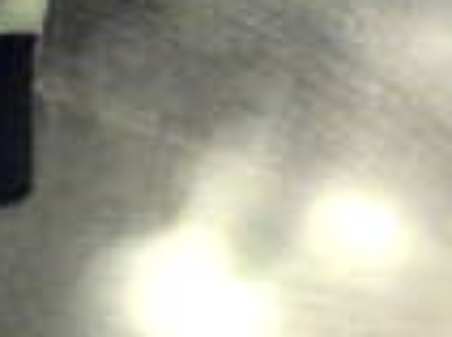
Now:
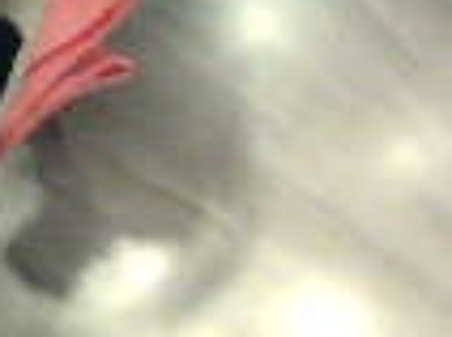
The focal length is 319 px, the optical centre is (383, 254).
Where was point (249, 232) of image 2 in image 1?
[137, 117]
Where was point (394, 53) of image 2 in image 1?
out of view
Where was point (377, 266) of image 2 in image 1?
[443, 173]
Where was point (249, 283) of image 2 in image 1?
[160, 234]
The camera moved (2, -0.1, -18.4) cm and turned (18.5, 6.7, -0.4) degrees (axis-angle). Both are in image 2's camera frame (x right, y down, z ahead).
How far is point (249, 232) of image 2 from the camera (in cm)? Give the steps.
Same point in image 1: (137, 117)
Lens distortion: too large to triangulate
Depth by eye ≈ 27.9 cm
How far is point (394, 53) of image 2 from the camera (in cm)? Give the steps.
Same point in image 1: out of view, so can't triangulate
Depth by eye ≈ 34.1 cm
